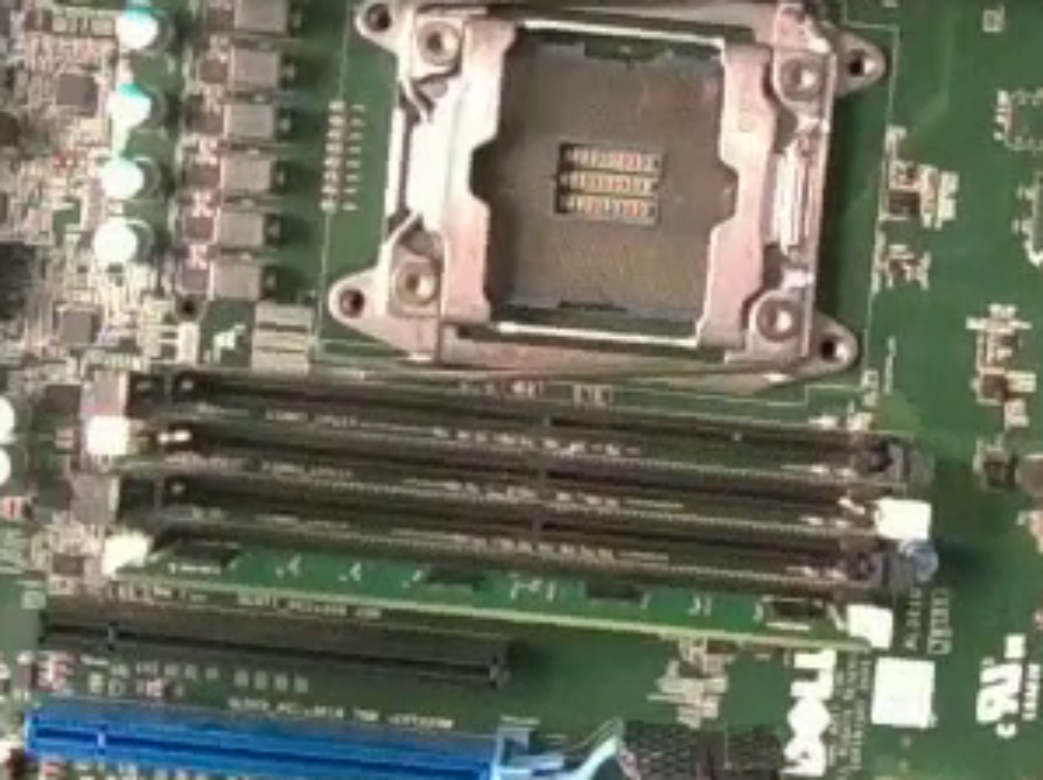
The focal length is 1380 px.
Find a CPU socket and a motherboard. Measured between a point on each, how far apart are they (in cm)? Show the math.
CPU socket: pixel (607, 190), depth ~ 27.0 cm
Motherboard: pixel (505, 229), depth ~ 26.9 cm
Difference across the image ~ 2.1 cm
Depth difference = 27.0 - 26.9 = 0.1 cm
Total distance = sqrt(difference across the image**2 + depth difference**2) = sqrt(2.1**2 + 0.1**2) = 2.1 cm
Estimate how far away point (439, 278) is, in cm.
26.7
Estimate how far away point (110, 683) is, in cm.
27.3
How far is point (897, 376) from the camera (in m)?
0.273
